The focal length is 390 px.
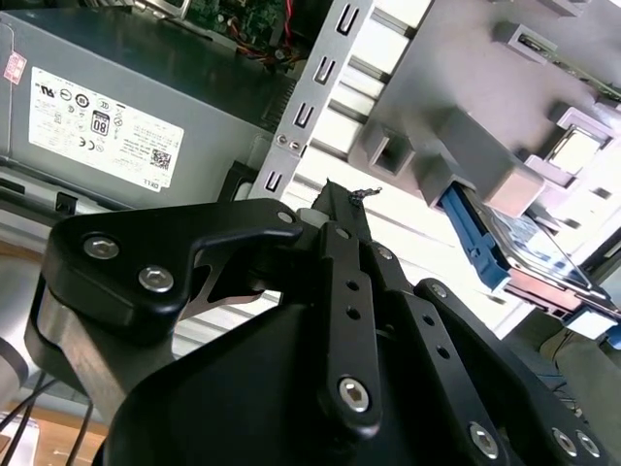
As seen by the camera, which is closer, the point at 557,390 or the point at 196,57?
the point at 196,57

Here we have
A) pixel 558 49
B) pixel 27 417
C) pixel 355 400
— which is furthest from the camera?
pixel 27 417

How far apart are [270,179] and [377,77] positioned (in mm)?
188

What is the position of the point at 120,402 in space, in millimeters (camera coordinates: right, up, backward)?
(-32, -29, -64)

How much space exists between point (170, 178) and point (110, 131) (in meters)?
0.038

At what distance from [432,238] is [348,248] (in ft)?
1.068

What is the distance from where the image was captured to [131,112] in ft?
0.642

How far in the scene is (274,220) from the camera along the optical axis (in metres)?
0.110

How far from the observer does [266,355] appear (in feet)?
0.239

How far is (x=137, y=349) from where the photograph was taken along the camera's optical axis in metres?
0.071

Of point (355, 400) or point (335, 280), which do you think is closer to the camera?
point (355, 400)

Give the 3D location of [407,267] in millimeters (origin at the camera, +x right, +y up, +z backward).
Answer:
(111, -42, -436)

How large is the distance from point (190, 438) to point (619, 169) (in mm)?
452

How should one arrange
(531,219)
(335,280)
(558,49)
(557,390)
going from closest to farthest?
1. (335,280)
2. (558,49)
3. (531,219)
4. (557,390)

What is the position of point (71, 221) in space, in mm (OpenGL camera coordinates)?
(-48, 2, -77)

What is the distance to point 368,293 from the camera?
0.094m

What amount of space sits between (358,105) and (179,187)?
0.194 m

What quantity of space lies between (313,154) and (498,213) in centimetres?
17.1

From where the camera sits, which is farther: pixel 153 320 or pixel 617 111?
pixel 617 111

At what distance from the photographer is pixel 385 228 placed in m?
0.411

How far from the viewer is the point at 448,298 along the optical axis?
11.4 cm

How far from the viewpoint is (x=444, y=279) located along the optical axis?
44.4 centimetres

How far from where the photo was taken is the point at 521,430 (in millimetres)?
81
